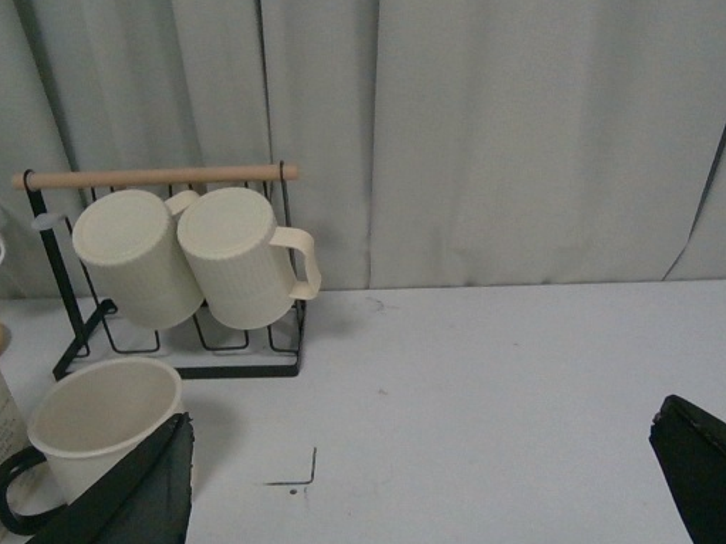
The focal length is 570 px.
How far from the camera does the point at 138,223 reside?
1.420ft

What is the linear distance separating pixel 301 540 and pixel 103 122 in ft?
1.36

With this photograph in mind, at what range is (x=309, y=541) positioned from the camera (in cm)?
37.0

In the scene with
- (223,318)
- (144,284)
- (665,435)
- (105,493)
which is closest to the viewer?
(105,493)

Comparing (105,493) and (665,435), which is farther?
(665,435)

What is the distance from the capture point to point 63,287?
530mm

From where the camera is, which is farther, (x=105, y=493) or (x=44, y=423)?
(x=44, y=423)

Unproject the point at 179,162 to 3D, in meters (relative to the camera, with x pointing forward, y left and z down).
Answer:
(0.552, 0.179, -0.107)

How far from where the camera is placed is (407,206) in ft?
1.91

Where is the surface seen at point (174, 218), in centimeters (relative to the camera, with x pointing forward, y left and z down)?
(44.6, 15.0, -4.3)

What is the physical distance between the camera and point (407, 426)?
0.46 metres

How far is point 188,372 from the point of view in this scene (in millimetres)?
523

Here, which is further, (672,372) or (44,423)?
(672,372)

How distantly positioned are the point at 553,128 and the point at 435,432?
304 millimetres

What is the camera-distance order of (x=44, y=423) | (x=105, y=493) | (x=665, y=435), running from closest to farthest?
1. (x=105, y=493)
2. (x=665, y=435)
3. (x=44, y=423)

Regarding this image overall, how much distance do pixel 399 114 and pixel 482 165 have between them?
0.324 ft

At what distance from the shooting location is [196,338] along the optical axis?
559mm

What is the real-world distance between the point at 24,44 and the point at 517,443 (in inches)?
21.17

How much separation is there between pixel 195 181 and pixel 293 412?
216 millimetres

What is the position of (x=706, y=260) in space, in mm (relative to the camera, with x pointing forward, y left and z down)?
(634, -384, -12)

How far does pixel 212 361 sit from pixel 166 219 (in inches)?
6.36

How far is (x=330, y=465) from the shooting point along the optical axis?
1.403 feet

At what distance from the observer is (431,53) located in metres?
0.49
